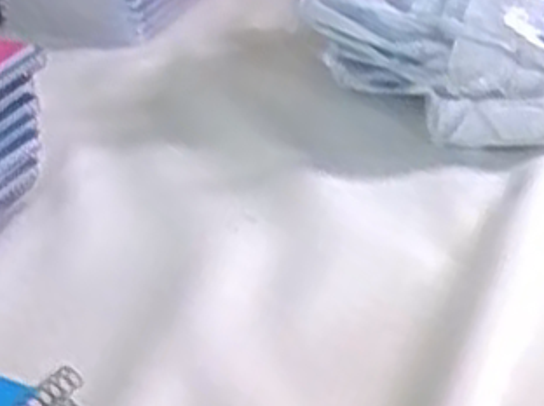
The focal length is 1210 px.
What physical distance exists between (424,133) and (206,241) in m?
0.231

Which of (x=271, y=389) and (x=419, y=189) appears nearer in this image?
(x=271, y=389)

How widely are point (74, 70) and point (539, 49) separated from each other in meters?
0.433

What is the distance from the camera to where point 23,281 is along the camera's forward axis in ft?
2.624

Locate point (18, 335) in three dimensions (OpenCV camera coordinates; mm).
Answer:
(-158, 82, 743)

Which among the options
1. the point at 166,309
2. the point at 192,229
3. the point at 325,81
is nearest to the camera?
the point at 166,309

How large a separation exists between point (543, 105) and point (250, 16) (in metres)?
0.390

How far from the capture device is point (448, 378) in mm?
677

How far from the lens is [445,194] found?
88.4cm

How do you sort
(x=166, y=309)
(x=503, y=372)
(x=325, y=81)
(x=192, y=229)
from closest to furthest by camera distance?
1. (x=503, y=372)
2. (x=166, y=309)
3. (x=192, y=229)
4. (x=325, y=81)

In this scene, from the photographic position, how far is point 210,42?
3.834ft

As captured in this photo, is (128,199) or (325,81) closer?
(128,199)

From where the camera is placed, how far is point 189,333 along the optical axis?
0.738 metres

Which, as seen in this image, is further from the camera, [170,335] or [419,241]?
[419,241]

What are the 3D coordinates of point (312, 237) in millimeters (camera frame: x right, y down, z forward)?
(28, 24, 835)

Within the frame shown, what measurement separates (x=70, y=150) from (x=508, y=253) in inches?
14.27

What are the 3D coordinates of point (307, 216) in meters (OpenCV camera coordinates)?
(0.026, 0.010, 0.866)

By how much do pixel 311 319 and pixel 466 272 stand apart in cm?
11.2

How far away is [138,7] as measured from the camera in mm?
1162

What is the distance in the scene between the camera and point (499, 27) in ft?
2.935

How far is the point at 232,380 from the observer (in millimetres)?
687

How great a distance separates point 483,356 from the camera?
0.691 meters

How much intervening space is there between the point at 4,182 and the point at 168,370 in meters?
0.224
